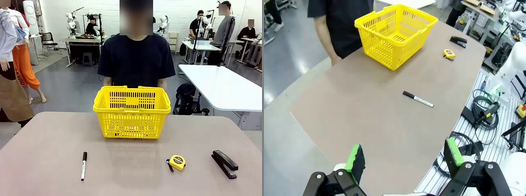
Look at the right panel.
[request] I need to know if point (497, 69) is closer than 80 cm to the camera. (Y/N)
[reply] N.
